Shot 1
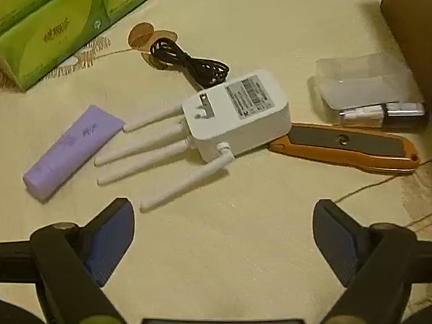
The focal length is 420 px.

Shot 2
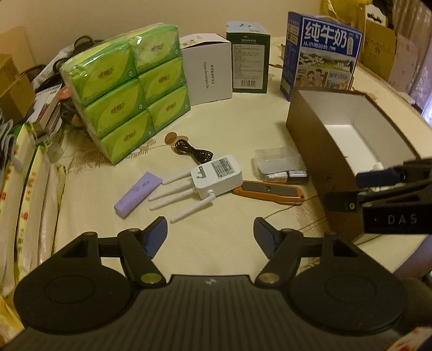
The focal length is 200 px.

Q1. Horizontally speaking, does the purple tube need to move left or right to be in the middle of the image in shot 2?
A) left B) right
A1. B

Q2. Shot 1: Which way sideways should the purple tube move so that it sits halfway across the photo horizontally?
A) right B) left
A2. A

